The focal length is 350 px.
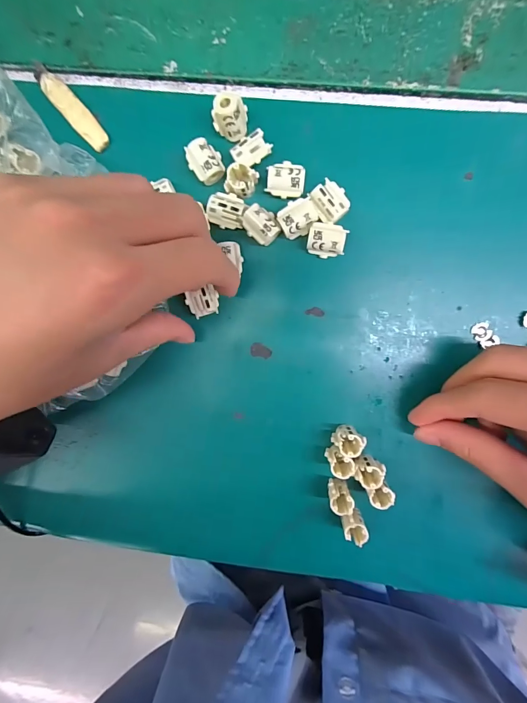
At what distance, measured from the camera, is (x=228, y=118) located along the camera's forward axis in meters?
0.193

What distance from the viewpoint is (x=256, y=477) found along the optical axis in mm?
301

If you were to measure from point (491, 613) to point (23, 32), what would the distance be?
662 millimetres

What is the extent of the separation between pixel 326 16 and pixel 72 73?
0.155 meters

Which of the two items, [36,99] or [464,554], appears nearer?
[36,99]

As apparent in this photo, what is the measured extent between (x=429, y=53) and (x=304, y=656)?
40.5cm

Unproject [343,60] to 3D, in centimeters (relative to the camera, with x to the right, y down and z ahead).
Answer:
(4.7, -16.9, 20.2)

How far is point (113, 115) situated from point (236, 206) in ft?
0.316

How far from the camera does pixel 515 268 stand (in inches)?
8.28

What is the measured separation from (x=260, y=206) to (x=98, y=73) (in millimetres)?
129

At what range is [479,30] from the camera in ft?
0.638

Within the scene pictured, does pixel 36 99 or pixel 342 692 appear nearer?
pixel 36 99

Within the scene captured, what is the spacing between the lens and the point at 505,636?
1.260 feet

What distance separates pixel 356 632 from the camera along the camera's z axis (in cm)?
27.9

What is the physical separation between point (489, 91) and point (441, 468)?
9.06 inches

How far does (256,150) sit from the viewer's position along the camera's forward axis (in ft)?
0.660

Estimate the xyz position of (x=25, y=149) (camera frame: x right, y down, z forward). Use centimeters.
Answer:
(-13.9, -11.8, 20.3)

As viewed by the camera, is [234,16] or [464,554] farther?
[464,554]

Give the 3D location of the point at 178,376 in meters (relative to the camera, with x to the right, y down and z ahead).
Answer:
(-0.065, 0.019, 0.265)

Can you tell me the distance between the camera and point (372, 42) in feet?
0.655

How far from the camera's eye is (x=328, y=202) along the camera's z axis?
0.201 m
